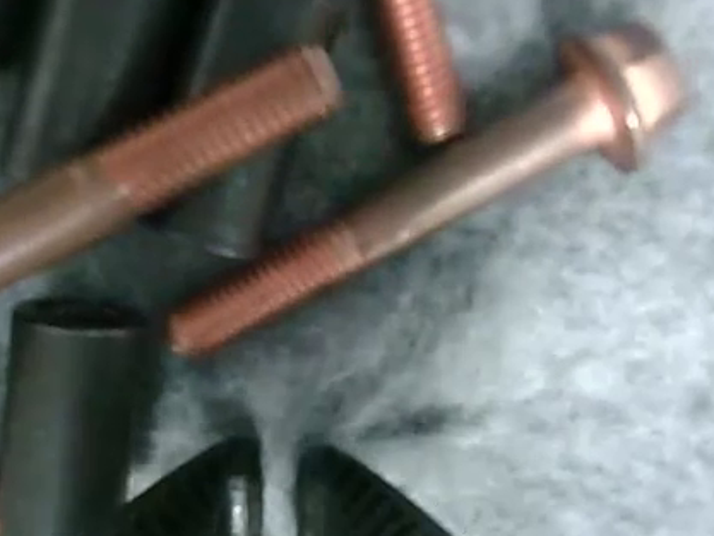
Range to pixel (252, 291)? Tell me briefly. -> It's 116 mm away.
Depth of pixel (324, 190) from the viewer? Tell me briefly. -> 124 mm from the camera.
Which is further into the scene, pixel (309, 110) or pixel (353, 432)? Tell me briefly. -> Pixel (353, 432) is deeper.
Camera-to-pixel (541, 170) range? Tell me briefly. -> About 113 mm from the camera.
